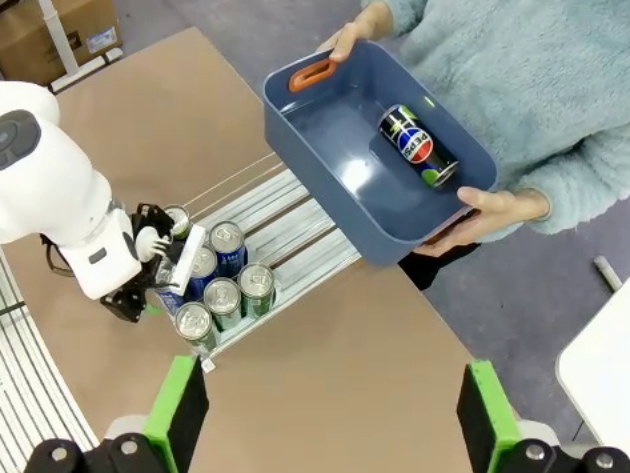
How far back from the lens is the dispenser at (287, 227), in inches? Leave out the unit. 33.4
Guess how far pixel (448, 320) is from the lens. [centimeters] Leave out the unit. 176.6
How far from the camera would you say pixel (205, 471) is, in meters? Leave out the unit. 0.679
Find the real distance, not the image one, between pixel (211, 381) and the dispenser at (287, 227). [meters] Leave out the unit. 0.297
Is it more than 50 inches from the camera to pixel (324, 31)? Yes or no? Yes.
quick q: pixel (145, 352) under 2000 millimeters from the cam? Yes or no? Yes.
